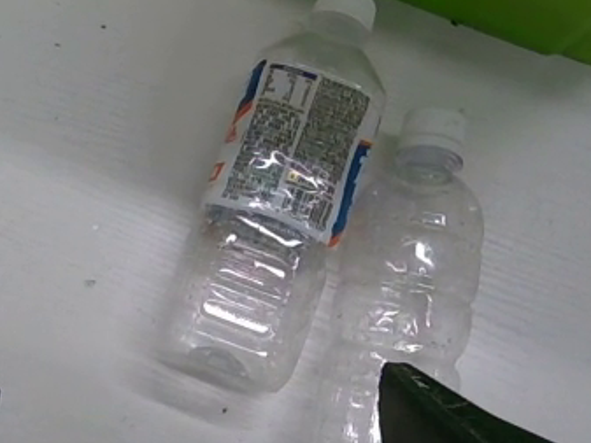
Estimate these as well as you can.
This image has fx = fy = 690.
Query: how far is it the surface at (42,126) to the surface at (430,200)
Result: 20.1 centimetres
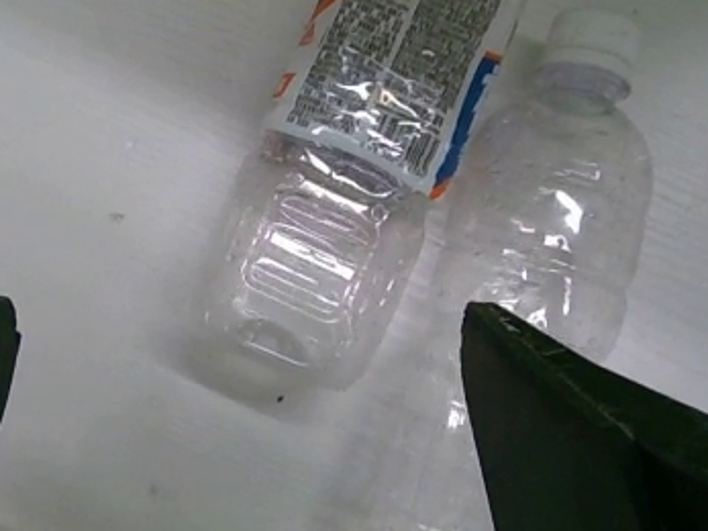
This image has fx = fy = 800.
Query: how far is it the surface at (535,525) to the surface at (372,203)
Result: 15.0 centimetres
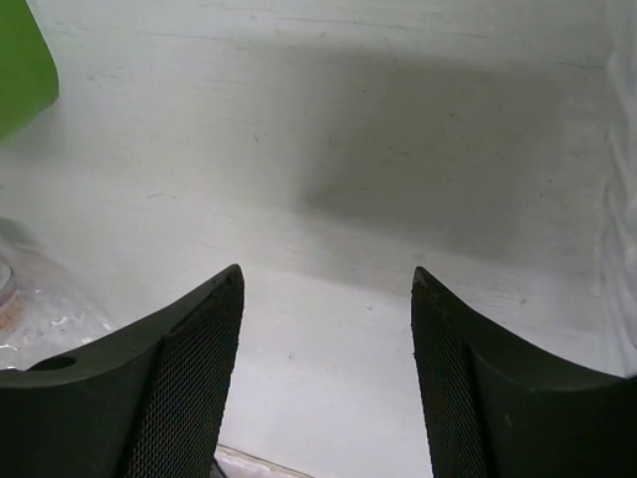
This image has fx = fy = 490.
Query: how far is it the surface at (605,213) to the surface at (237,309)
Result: 11.3 centimetres
